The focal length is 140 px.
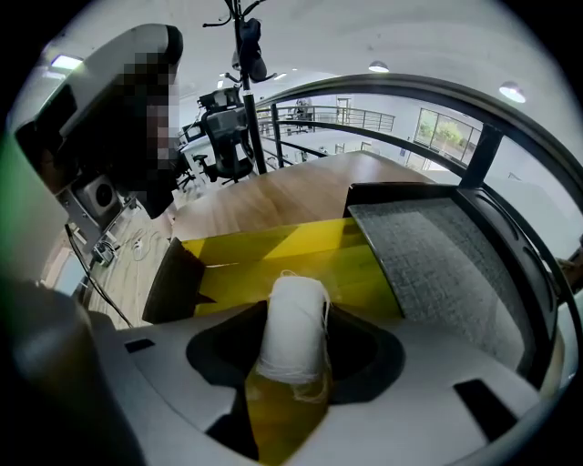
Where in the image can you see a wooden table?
(272, 197)

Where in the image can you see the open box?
[300,248]

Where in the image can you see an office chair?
(224, 136)

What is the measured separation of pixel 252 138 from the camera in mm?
675

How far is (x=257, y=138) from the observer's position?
0.682 metres

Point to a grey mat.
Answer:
(445, 272)
